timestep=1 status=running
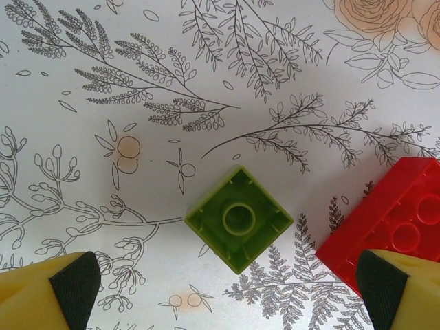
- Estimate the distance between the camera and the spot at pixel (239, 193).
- Estimated at 0.119 m.
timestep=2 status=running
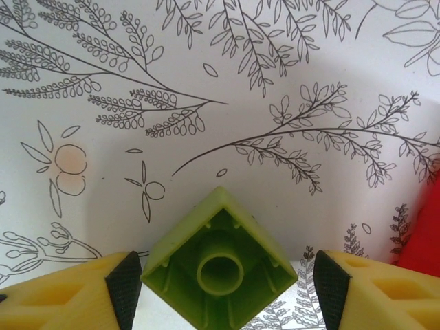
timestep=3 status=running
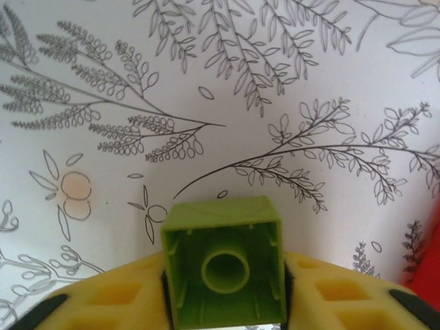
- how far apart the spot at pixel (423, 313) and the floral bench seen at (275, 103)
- Somewhere around 0.064 m.
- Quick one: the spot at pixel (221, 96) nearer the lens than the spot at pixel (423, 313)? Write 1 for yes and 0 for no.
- 0
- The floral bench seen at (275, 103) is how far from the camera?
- The floral bench seen at (275, 103) sits about 0.086 m away.
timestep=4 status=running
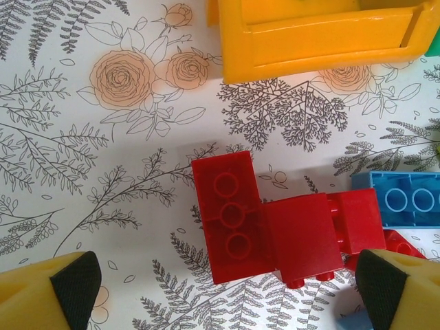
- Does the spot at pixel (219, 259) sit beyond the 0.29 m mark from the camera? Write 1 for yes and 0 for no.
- 0
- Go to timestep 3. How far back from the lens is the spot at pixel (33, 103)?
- I'd say 0.087 m.
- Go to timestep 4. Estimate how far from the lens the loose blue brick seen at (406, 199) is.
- I'd estimate 0.146 m.
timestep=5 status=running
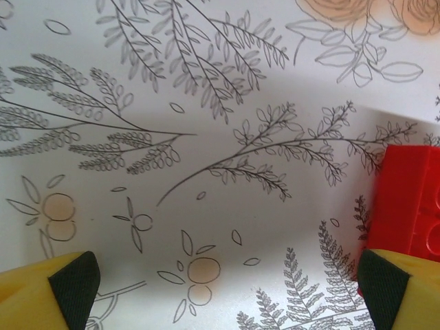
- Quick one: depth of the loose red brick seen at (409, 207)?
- 0.096 m, roughly.
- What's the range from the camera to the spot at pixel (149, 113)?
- The depth is 0.097 m.
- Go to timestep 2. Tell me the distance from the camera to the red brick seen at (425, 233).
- It's roughly 0.091 m from the lens.
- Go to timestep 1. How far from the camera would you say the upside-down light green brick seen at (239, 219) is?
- Approximately 0.120 m.
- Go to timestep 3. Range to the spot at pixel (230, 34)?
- Roughly 0.082 m.
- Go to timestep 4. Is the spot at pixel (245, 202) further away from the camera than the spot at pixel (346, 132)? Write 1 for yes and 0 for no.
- 0
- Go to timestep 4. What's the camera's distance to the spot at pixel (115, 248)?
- 0.152 m.
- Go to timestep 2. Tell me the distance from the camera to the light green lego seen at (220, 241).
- Around 0.082 m.
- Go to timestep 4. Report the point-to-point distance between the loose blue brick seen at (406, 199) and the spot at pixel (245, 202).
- roughly 0.090 m
